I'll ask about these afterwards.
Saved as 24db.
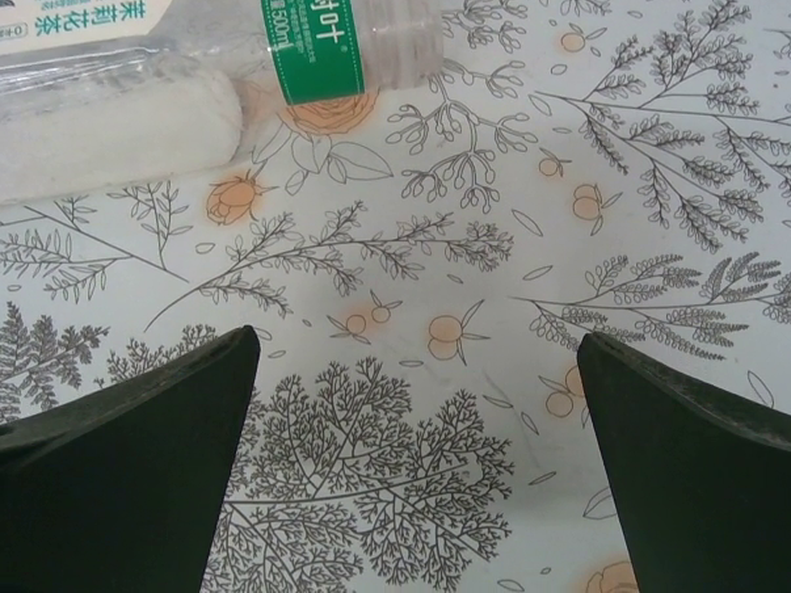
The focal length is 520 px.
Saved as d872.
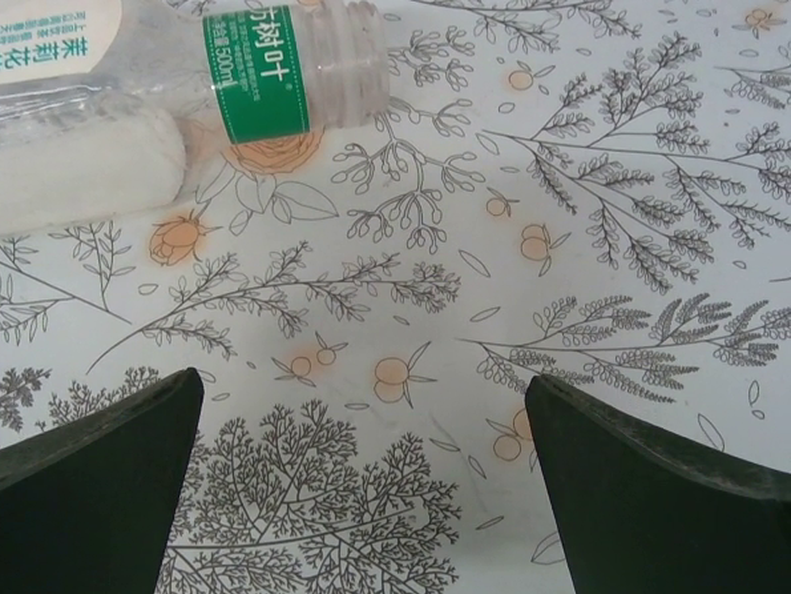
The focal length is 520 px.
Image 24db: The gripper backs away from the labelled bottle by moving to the right.
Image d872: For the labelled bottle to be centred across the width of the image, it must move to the right.
